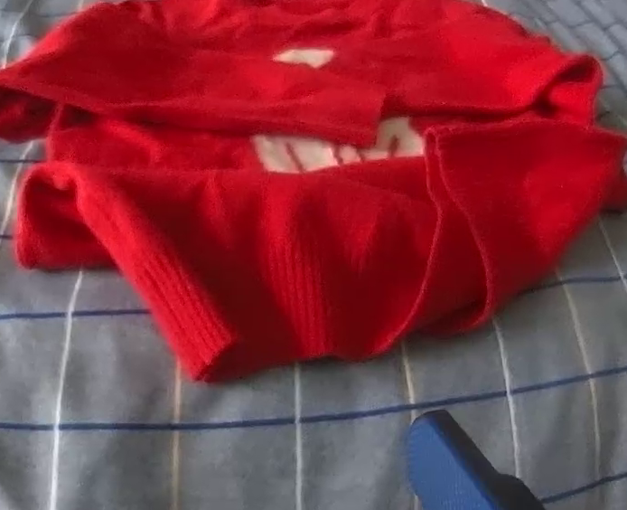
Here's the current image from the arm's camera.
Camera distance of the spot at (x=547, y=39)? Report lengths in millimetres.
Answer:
Looks like 431 millimetres.
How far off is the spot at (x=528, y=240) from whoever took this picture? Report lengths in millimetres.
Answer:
Depth: 248 millimetres.
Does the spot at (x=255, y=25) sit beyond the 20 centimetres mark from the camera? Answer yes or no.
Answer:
Yes
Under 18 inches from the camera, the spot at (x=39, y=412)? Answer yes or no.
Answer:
Yes
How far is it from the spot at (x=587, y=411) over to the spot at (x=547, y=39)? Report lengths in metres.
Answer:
Just about 0.333 metres.
